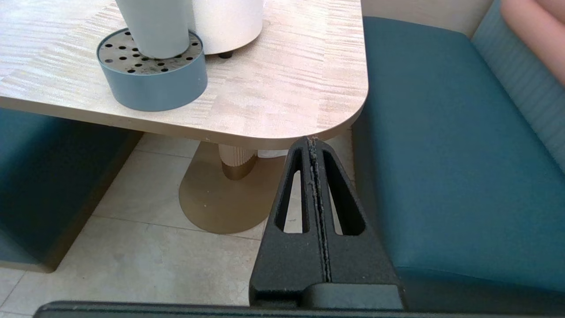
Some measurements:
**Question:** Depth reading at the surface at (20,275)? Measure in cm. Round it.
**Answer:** 88 centimetres

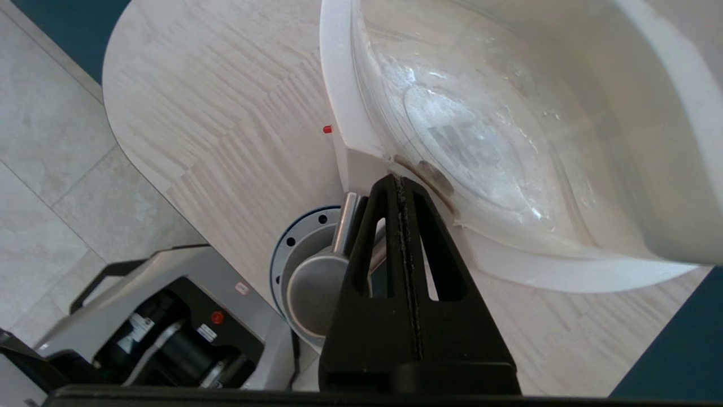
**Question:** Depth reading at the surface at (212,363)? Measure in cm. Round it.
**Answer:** 88 centimetres

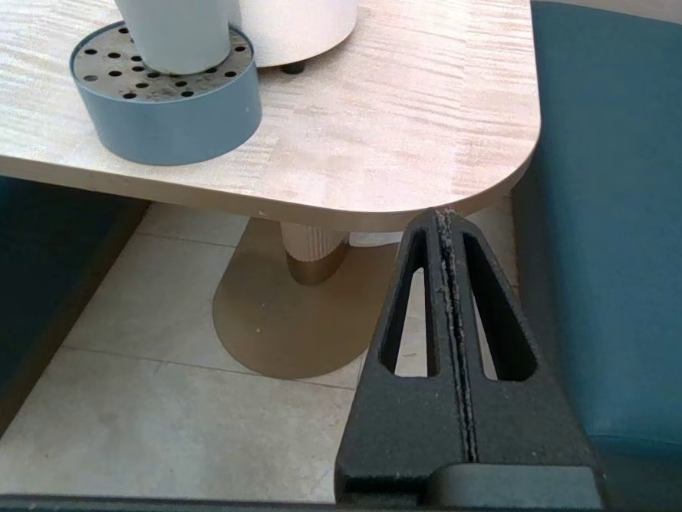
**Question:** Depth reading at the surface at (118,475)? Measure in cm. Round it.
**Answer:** 93 centimetres

